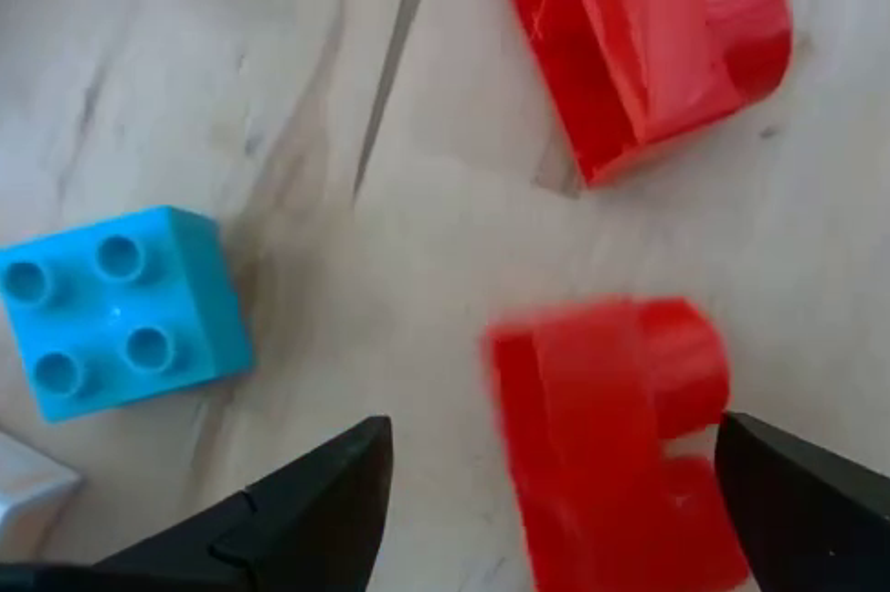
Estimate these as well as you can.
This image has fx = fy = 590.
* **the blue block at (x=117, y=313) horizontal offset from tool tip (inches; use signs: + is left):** 3.0
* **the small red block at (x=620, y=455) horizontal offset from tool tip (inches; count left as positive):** -0.3
